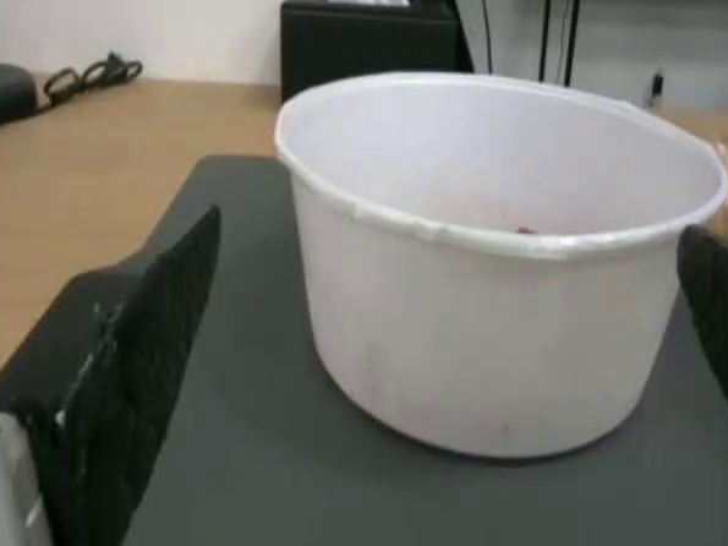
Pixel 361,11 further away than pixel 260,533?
yes
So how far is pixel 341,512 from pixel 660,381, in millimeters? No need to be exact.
192 millimetres
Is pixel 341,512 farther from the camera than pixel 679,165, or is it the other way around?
pixel 679,165
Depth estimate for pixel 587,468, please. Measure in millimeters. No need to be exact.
277 millimetres
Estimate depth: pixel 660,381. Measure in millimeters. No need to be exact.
327 millimetres
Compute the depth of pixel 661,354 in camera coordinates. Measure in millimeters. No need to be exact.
346 millimetres
